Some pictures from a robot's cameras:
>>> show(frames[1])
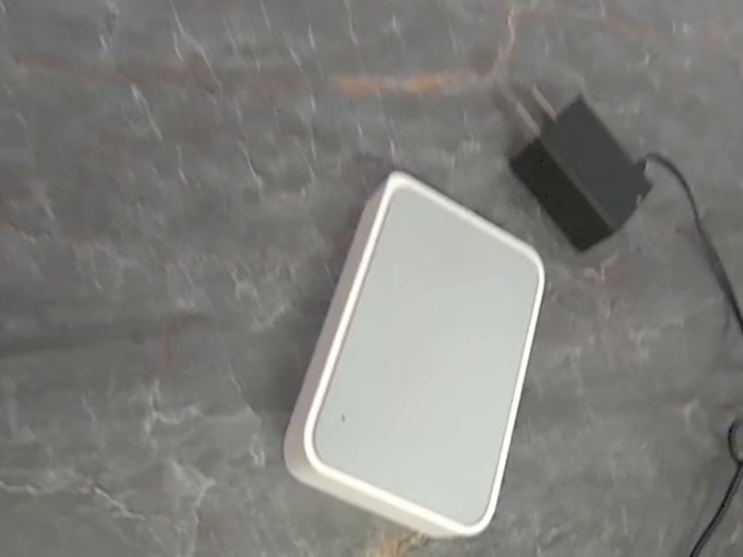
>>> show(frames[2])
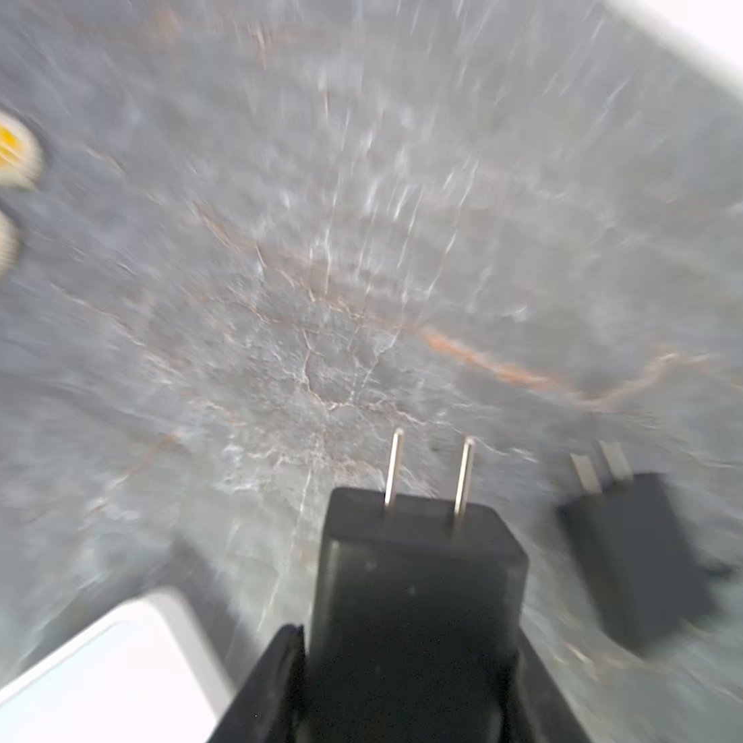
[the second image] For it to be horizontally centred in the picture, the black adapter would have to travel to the left.
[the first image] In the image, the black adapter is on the right.
